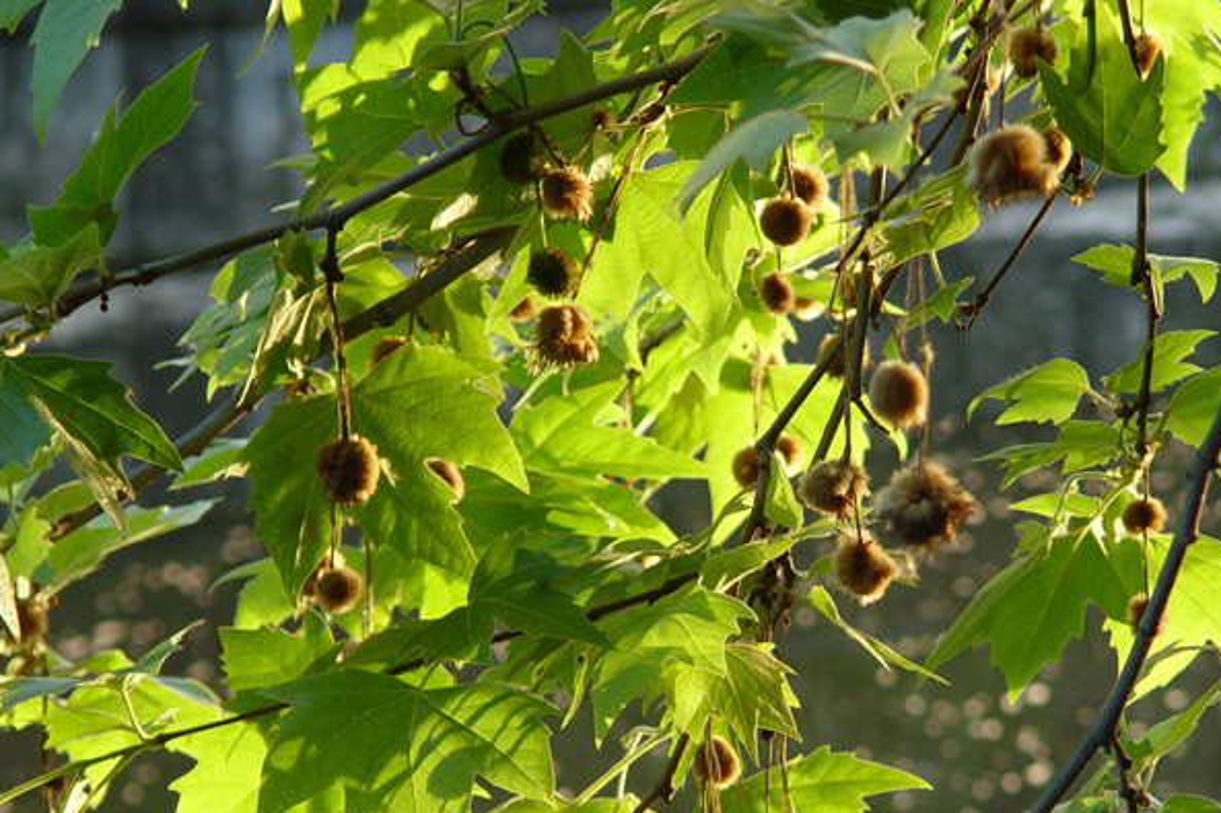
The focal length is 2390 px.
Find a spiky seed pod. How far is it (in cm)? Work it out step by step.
Location: (923, 507)
Endpoints: (876, 511), (977, 503)
Apparent span = √((977 - 876)² + (511 - 503)²) = 101 px
Physical span ≈ 3.5 cm
Depth = focal length · physical span / apparent span = 2390 · 3.5 / 101 = 82.8 cm
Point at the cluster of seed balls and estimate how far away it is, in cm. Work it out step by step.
Location: (552, 262)
Endpoints: (536, 130), (565, 367)
Apparent span = √((565 - 536)² + (367 - 130)²) = 239 px
Physical span ≈ 9.7 cm
Depth = focal length · physical span / apparent span = 2390 · 9.7 / 239 = 97.0 cm
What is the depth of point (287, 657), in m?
1.018
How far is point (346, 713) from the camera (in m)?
0.919
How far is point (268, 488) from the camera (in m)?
0.953
